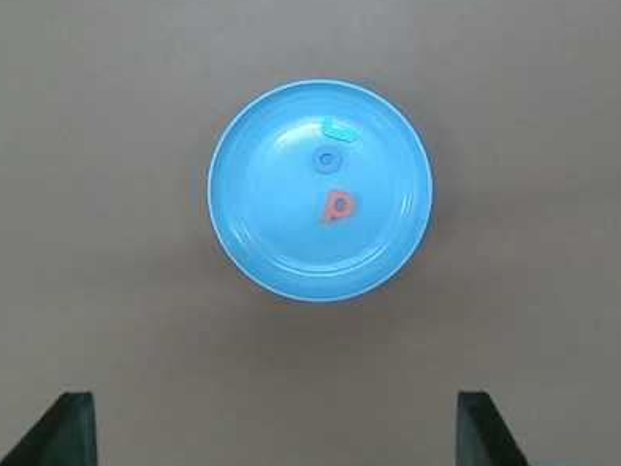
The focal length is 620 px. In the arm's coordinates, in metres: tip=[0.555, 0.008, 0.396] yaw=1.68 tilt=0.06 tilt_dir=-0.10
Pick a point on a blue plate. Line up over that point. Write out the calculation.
Blue plate: at (320, 175)
Where the gripper would land: (311, 176)
Offset right in the image ≈ 0.008 m
Offset up in the image ≈ 0.002 m
Image right, in the arm's axes = (cos(yaw), sin(yaw)) = (cos(1.68), sin(1.68)) = (-0.109, 0.994)
Image up, in the arm's axes = (-sin(yaw), cos(yaw)) = (-0.994, -0.109)
Move = offset right × image right + offset up × image up = 0.008 × (-0.109, 0.994) + 0.002 × (-0.994, -0.109) = (-0.003, 0.008) m
Target = tip + move = (0.555, 0.008) + (-0.003, 0.008) = (0.552, 0.016) m
Distance to move = √((-0.003)² + 0.008²) = 0.009 m
Already lined up (within 0.02 m)? 0.009 < 0.02, so yes
